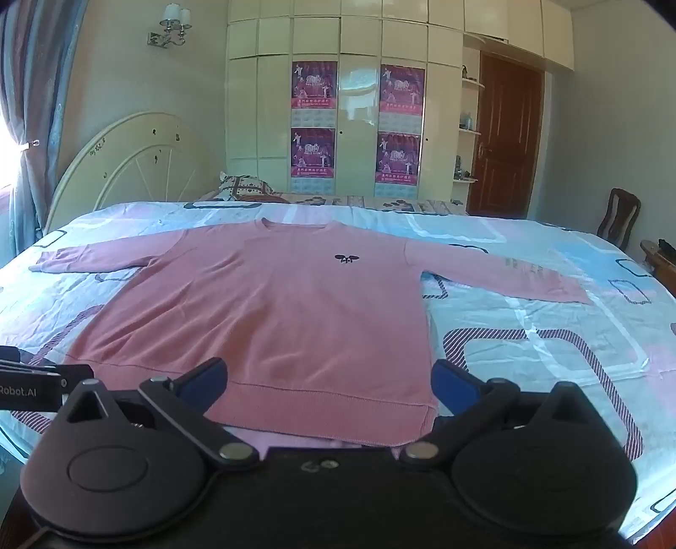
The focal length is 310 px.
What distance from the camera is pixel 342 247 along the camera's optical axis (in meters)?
0.622

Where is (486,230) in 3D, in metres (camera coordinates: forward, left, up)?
(0.761, -0.408, 0.154)

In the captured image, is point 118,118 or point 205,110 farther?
point 205,110

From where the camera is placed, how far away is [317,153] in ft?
8.404

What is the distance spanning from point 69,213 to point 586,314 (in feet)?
5.245

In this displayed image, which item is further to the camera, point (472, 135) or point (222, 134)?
point (472, 135)

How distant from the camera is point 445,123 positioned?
2.382 meters

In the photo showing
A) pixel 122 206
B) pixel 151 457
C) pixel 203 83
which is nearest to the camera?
pixel 151 457

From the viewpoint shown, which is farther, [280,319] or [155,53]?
[155,53]

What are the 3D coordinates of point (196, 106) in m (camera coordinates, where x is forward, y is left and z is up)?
(1.845, 0.986, 1.312)

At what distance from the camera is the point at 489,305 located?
458 mm

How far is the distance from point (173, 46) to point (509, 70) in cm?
316.2

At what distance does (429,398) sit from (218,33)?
9.512 ft

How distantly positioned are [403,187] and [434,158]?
0.399 m

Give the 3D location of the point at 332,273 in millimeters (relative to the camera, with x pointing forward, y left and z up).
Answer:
(523, 0, 24)

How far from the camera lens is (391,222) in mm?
778

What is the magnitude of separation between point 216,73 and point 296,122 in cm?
84.0

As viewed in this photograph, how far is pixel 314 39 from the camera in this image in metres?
2.028

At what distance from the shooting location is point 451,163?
2565 millimetres

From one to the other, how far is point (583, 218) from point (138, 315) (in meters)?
3.313

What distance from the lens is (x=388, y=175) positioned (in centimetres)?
263.5

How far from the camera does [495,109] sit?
2.615 meters

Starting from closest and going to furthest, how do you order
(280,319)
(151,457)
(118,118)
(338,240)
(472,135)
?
(151,457) → (280,319) → (338,240) → (118,118) → (472,135)
